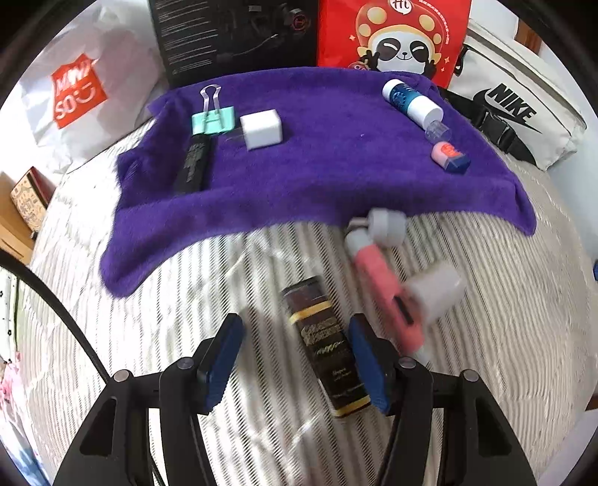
Depth reading at the pale cup located at (437, 295)? Round it. Reply in plain English.
The distance from the camera to the pale cup located at (437, 295) comes out to 0.10 m.
Compute the depth of the purple towel located at (318, 179) in camera coordinates. Round it. Reply in plain English.
Looking through the camera, the purple towel located at (318, 179) is about 0.12 m away.
How far away from the viewer does the black stick located at (194, 164) sit? Round it. Reply in plain English.
From where the picture was taken, the black stick located at (194, 164) is about 0.16 m away.
the grey roll located at (387, 226) further from lens than the pink-blue eraser located at (452, 162)
True or false?
False.
What depth does the camera see the mint binder clip located at (212, 119) at? Round it. Reply in plain English.
The camera sees the mint binder clip located at (212, 119) at a depth of 0.18 m.
Please tell me the depth of the surface at (209, 211) as seen from the camera. Round it. Reply in plain English.
From the lens, the surface at (209, 211) is about 0.12 m away.
